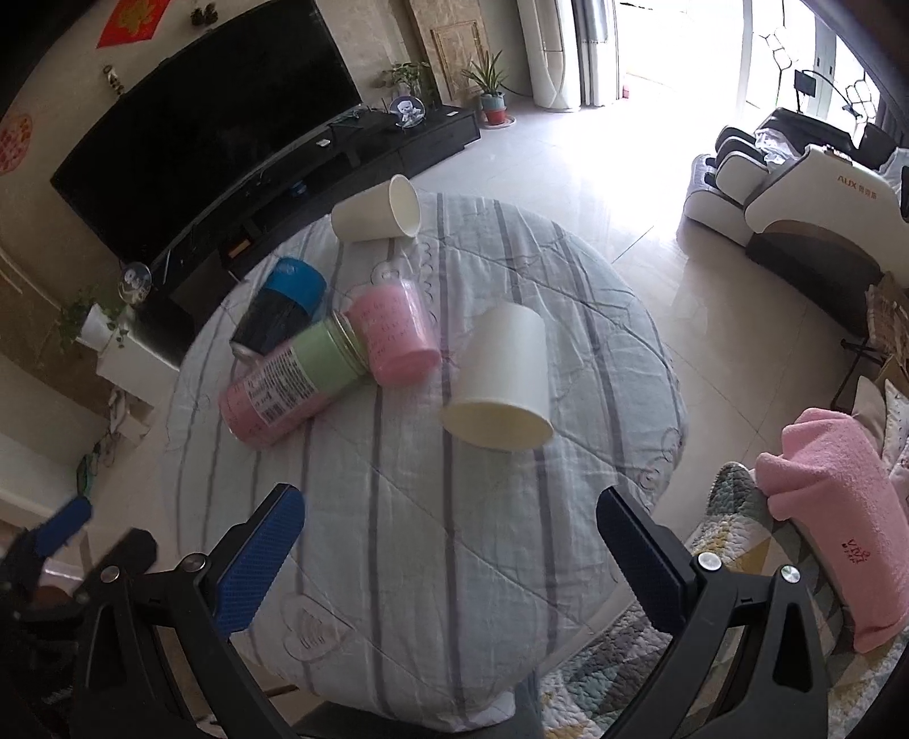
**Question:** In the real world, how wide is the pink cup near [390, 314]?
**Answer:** Approx. 5.2 centimetres.

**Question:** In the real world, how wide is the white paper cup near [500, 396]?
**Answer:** Approx. 5.9 centimetres.

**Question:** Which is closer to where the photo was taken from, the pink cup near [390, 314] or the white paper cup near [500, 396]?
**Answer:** The white paper cup.

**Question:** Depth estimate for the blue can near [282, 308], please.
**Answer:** Approx. 30.9 centimetres.

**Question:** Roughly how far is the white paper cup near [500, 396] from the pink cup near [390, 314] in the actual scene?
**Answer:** Approx. 11.7 centimetres.

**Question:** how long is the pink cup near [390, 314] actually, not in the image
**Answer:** Approx. 8.5 centimetres.

